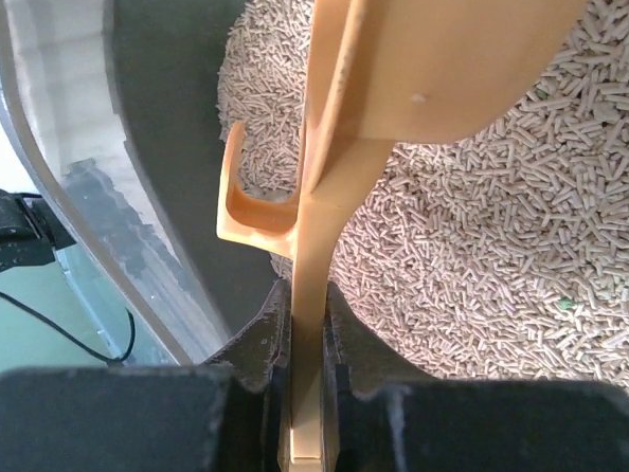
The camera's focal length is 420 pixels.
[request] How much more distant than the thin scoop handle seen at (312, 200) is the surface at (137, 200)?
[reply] 10.6 centimetres.
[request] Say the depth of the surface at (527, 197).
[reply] 12.7 centimetres.
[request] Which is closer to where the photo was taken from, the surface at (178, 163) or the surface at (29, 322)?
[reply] The surface at (178, 163).
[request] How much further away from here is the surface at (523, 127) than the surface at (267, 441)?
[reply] 5.2 centimetres.
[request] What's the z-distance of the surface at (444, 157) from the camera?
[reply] 14.3 centimetres.
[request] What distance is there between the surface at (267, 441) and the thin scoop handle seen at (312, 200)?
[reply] 4.9 centimetres.
